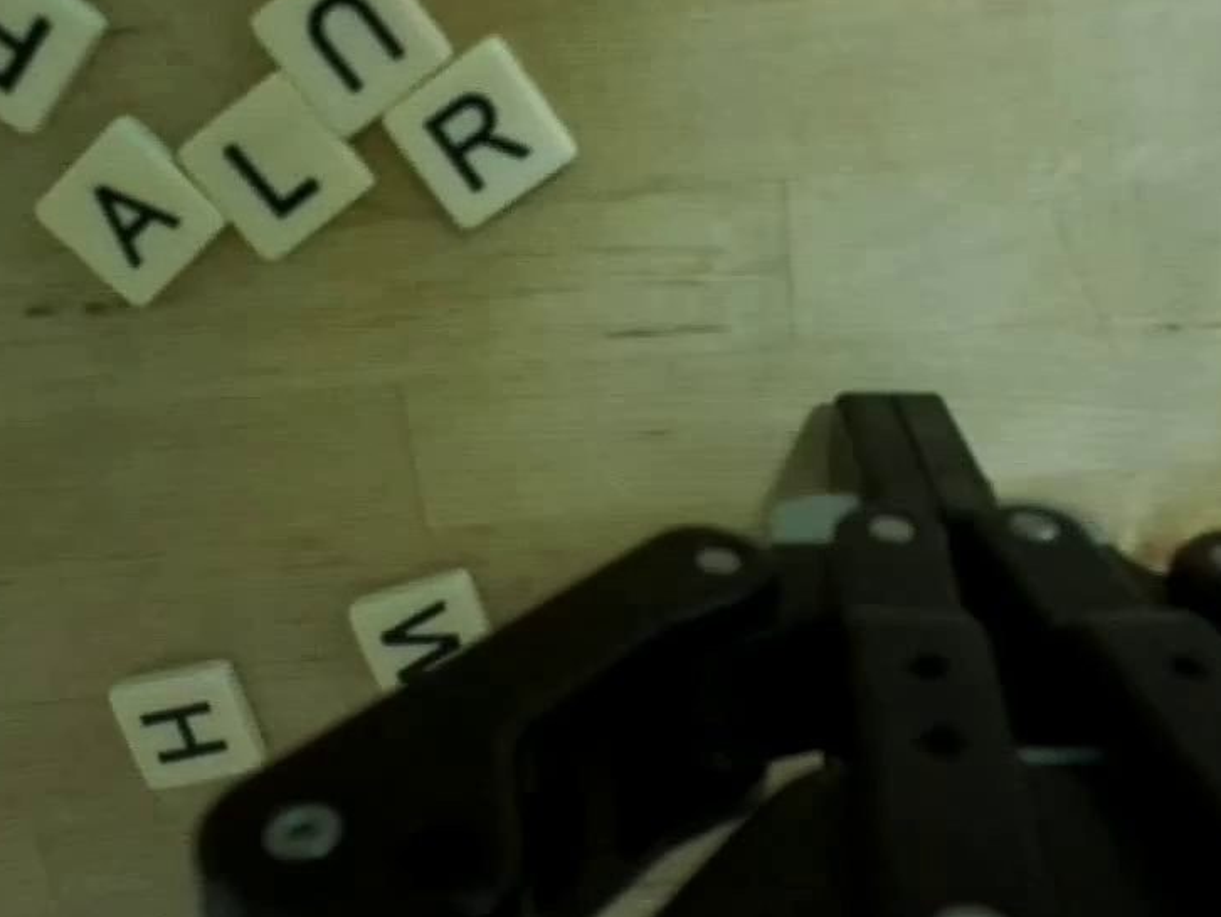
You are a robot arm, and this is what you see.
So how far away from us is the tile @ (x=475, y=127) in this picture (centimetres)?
Somewhere near 15.8 centimetres.
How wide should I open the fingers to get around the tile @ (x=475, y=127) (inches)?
Roughly 0.7 inches.
